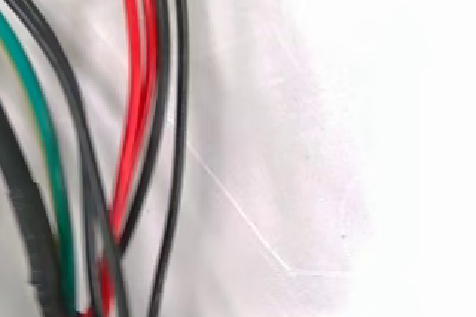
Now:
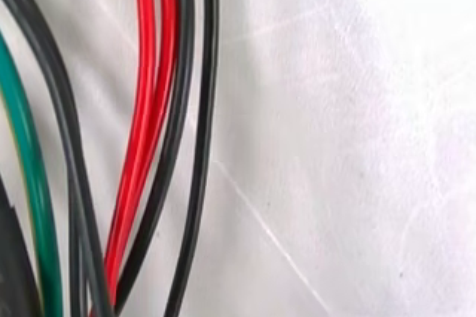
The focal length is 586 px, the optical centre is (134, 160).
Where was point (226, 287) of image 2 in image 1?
[204, 252]
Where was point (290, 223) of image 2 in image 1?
[253, 198]
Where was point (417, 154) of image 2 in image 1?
[348, 138]
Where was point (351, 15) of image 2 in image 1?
[291, 32]
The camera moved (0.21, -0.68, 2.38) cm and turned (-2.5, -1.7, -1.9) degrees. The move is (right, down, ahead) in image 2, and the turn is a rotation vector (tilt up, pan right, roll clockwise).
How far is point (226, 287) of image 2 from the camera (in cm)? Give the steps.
Match in image 1: (204, 252)
Lens distortion: small
With the camera's turn undone = (204, 252) rotated by (2.5, 1.7, 1.9) degrees = (219, 229)
Parallax in y = 229 − 287 = -58 px
Pixels from centre = 229 − 160 = 69 px
Depth = (focal length × move down − pixels from centre × move ahead) ÷ parallax = (586 × (-0.68) − 69 × 2.38) ÷ (-58) = (-398.48 − 164.22) ÷ (-58) = -562.7 ÷ (-58) = 9.7 cm
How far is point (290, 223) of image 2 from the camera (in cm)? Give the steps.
Match in image 1: (253, 198)
Lens distortion: small
With the camera's turn undone = (253, 198) rotated by (2.5, 1.7, 1.9) degrees = (270, 177)
Parallax in y = 177 − 223 = -46 px
Pixels from centre = 177 − 160 = 17 px
Depth = (focal length × move down − pixels from centre × move ahead) ÷ parallax = (586 × (-0.68) − 17 × 2.38) ÷ (-46) = (-398.48 − 40.46) ÷ (-46) = -438.94 ÷ (-46) = 9.5 cm
